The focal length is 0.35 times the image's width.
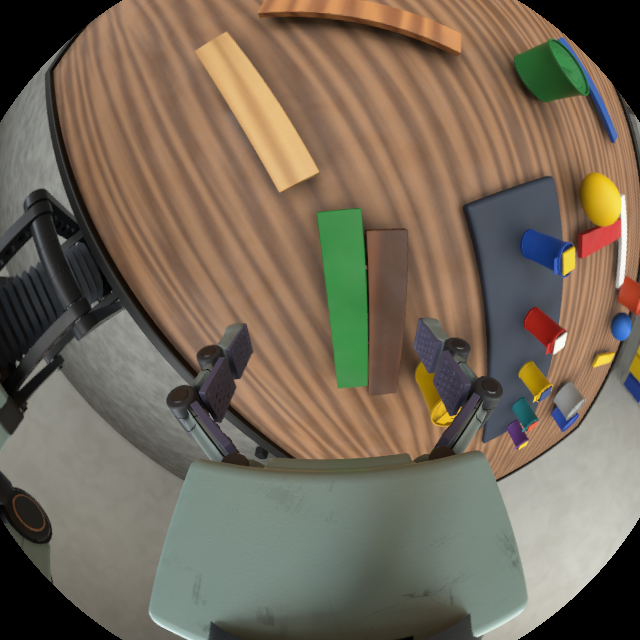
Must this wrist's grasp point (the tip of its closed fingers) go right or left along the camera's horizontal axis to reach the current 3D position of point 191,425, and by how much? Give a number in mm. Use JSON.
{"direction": "left", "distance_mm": 60}

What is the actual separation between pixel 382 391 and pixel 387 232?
15.3 cm

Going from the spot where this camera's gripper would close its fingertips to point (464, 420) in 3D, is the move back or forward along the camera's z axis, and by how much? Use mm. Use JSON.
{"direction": "back", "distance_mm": 75}

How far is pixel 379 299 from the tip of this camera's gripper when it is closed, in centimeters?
5.2

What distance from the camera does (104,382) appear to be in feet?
5.378

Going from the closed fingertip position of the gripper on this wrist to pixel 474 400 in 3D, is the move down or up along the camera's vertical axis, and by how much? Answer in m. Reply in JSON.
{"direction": "down", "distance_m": 0.022}

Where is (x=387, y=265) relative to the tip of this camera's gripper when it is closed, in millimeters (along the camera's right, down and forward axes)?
(40, -48, 14)

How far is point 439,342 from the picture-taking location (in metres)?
0.107

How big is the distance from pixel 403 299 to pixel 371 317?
29 mm

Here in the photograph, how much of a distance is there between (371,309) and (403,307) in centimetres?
2.6

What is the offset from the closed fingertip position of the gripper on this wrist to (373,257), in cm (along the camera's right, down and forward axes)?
(2.9, -5.3, 1.2)

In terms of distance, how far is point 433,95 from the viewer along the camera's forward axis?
98 mm

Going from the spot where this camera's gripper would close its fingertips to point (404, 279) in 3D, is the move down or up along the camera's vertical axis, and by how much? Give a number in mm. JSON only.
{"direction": "up", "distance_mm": 39}

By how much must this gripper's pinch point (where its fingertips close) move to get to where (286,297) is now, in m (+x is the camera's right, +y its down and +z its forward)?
(-0.037, -0.029, 0.051)

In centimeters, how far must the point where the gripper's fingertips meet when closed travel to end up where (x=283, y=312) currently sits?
7.2

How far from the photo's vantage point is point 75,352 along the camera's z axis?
4.809 feet

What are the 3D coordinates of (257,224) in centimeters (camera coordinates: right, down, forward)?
(-4.8, -7.4, 16.0)

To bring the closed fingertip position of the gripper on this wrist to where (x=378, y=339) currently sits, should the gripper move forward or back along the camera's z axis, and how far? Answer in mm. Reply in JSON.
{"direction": "forward", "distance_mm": 45}

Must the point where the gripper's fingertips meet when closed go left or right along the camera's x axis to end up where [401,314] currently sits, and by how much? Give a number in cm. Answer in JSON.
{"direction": "right", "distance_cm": 5.7}

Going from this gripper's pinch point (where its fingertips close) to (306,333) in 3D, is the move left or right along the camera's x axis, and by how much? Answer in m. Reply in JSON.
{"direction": "left", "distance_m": 0.021}
